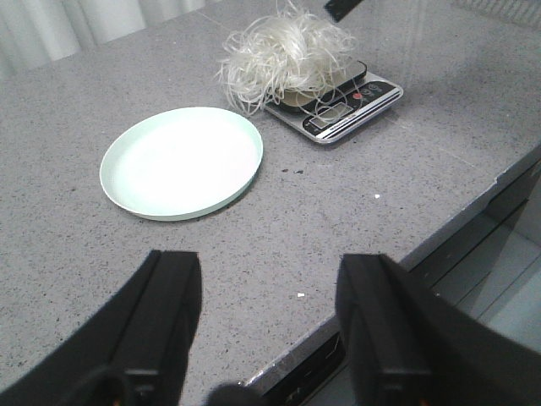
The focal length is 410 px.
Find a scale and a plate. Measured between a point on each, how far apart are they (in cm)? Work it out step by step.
Scale: at (327, 117), depth: about 49.5 cm
Plate: at (187, 161), depth: about 48.7 cm
Difference in the image plane: about 17.4 cm
Depth difference = 49.5 - 48.7 = 0.8 cm
Straight-line distance = sqrt(difference in the image plane^2 + depth difference^2) = sqrt(17.4^2 + 0.8^2) = 17.4 cm
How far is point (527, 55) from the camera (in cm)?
59.6
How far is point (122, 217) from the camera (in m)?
0.437
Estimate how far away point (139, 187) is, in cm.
46.1
